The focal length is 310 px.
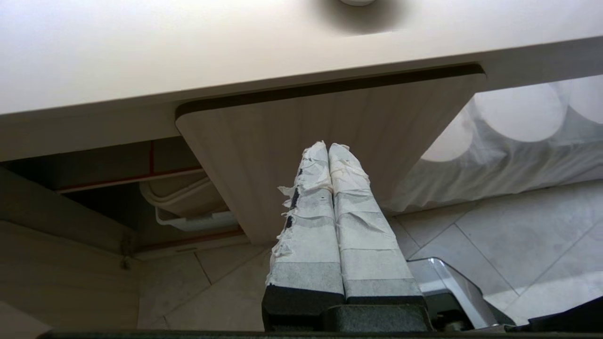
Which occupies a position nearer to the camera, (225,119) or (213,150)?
(225,119)

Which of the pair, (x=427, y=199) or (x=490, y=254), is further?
(x=490, y=254)

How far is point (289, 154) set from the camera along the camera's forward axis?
488mm

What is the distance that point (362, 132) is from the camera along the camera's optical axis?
47.1cm

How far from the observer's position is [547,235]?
1195mm

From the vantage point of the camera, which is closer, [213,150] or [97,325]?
[213,150]

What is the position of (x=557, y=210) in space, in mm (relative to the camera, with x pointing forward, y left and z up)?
(1235, -1040, -152)

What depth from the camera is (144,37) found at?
1.123 ft

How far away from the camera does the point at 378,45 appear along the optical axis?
0.347 meters

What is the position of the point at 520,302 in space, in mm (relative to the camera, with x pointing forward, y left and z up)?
(1093, -790, -465)

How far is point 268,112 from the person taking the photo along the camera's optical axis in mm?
373

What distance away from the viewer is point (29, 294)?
59.2 centimetres

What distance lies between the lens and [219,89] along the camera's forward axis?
1.053ft

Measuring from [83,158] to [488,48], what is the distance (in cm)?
83.4

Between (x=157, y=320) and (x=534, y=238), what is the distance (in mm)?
1433

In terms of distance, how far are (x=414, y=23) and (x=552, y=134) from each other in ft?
2.332

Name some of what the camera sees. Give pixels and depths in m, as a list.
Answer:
- open cabinet door (330,118): 0.414 m

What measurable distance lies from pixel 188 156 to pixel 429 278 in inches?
29.29
